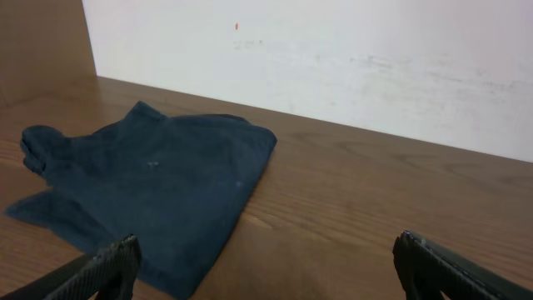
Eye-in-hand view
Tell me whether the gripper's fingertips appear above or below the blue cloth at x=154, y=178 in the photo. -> below
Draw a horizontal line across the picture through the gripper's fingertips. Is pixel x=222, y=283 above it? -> no
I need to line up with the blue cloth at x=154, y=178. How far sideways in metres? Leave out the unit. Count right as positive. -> -0.127
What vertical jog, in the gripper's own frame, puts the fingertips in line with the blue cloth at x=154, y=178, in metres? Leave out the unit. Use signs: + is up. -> -0.089
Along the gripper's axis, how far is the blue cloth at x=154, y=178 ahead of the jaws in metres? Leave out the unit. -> 0.187
